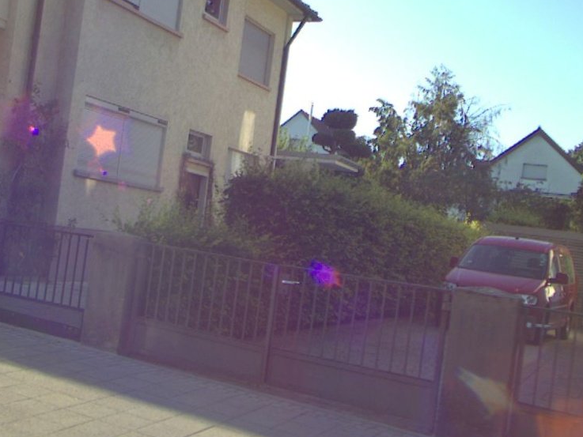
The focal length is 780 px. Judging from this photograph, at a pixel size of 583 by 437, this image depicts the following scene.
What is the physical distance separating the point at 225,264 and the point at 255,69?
12.3 meters

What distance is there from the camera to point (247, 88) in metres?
19.6

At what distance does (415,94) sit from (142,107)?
3485 cm

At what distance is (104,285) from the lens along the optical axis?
7.43 meters

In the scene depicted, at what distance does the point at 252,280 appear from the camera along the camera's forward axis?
8978 mm

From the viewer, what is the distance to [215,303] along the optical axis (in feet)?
27.5

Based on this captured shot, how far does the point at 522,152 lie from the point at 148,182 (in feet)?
181

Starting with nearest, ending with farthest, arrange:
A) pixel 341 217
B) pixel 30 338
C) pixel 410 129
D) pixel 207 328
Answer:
pixel 30 338 < pixel 207 328 < pixel 341 217 < pixel 410 129

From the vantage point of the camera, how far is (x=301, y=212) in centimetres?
999

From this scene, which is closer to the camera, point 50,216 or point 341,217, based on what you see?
point 341,217

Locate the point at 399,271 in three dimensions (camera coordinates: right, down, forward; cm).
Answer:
(186, 91, 1437)

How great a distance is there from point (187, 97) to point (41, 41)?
4169mm

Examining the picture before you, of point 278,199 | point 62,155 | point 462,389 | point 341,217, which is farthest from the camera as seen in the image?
point 62,155

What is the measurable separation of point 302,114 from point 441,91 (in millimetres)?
26718

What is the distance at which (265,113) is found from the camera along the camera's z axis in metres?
20.5

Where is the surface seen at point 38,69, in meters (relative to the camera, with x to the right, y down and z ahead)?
(-4.25, -2.42, 12.64)

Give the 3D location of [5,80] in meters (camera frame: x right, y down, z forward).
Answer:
(-4.58, -2.13, 12.01)

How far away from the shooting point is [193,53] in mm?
16321

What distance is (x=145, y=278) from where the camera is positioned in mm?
7555

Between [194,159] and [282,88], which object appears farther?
[282,88]

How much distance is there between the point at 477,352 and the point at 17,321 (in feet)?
15.3

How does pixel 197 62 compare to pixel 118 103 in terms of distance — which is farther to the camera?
pixel 197 62

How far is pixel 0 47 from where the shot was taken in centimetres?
1213
